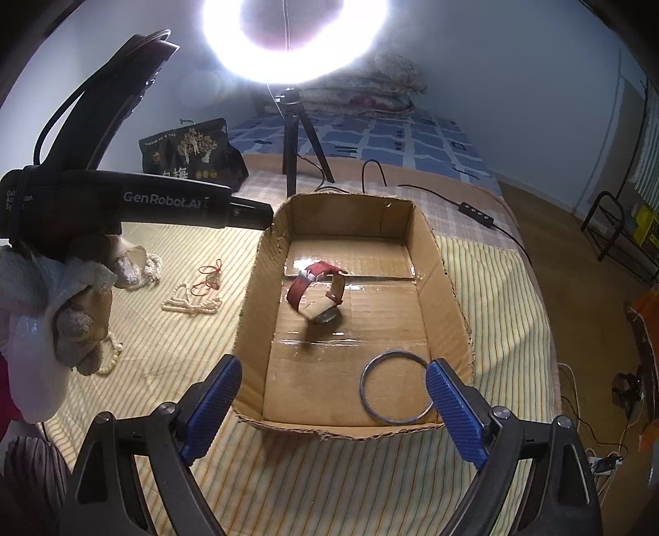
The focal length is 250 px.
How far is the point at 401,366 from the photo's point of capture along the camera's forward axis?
8.78 inches

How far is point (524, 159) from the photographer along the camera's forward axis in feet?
3.854

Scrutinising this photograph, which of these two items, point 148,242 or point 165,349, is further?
point 148,242

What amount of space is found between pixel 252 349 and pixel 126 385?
17.7 centimetres

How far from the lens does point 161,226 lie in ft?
1.231

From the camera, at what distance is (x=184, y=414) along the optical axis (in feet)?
0.221

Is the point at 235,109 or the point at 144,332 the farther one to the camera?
the point at 235,109

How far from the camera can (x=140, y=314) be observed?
0.859 ft

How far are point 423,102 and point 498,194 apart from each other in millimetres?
1093

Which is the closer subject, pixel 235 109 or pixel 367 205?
pixel 367 205

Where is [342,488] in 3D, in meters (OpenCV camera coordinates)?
(0.009, 0.163, 0.157)

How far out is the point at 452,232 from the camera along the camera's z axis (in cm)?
37.0

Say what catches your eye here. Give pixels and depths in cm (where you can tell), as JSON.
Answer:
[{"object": "red-strapped watch", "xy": [316, 293], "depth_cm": 28.1}, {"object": "cardboard box", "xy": [449, 289], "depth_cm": 21.6}, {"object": "metal bangle", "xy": [396, 388]}]

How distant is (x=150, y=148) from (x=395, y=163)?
0.583 m

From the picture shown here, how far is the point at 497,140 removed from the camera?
116.7 centimetres

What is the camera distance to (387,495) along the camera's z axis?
15.1 centimetres

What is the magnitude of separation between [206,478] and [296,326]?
178 millimetres

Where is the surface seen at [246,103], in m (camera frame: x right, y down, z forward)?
(-0.399, -0.861, 0.918)
